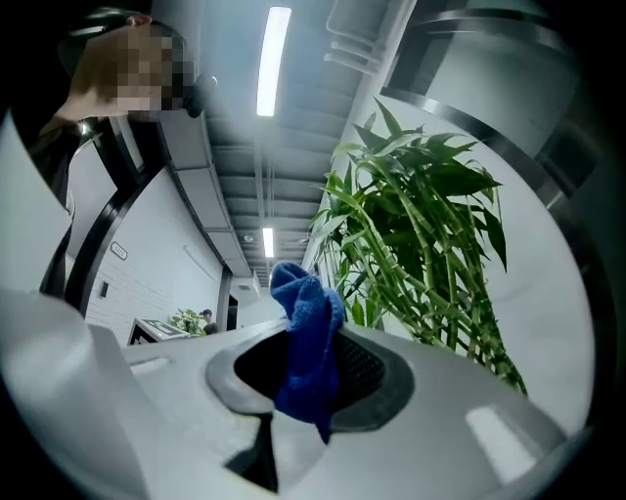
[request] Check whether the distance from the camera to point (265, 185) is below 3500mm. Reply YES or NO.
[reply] YES
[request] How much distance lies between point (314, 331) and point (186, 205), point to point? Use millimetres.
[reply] I'd say 3333mm.
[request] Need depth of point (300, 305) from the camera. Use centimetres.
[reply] Roughly 8.8cm from the viewpoint.
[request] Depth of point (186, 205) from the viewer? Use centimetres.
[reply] Depth: 220.1cm.
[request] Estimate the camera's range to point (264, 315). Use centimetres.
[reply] 433.1cm from the camera.
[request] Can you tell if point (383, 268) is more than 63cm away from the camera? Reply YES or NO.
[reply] NO
